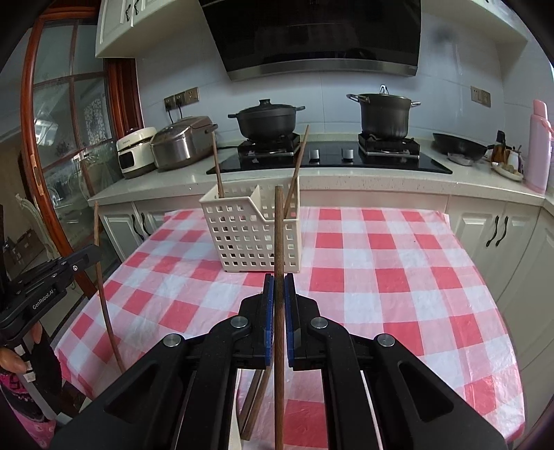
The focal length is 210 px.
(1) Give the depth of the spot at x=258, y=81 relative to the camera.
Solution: Approx. 35.9 in.
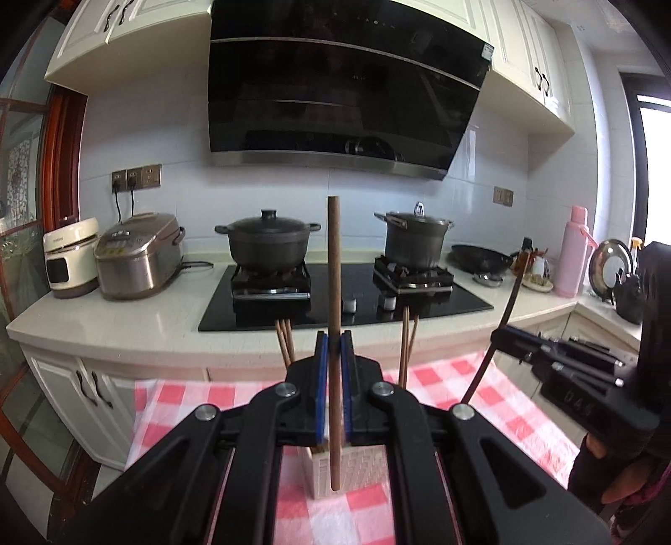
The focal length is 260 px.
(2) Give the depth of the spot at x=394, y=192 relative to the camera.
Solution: Approx. 41.1 in.
